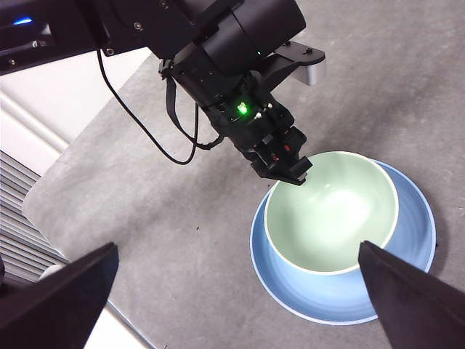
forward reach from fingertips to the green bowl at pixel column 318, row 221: 24.2cm
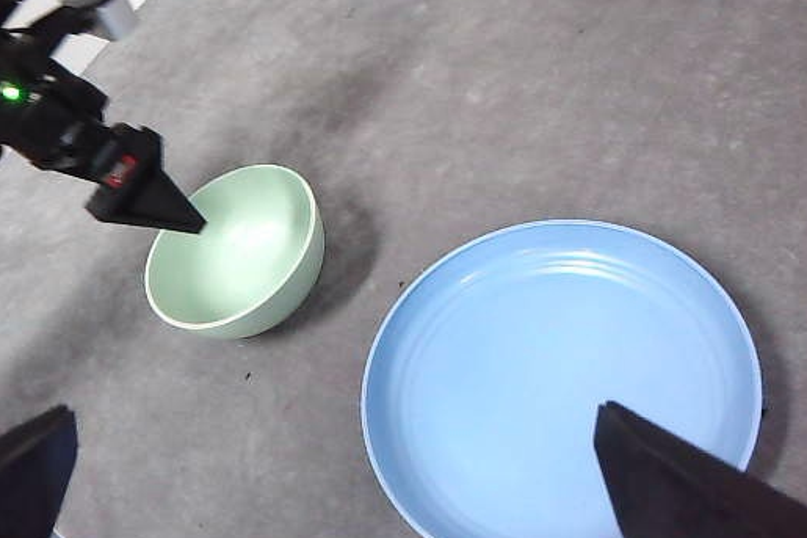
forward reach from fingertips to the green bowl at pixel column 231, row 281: 37.8cm
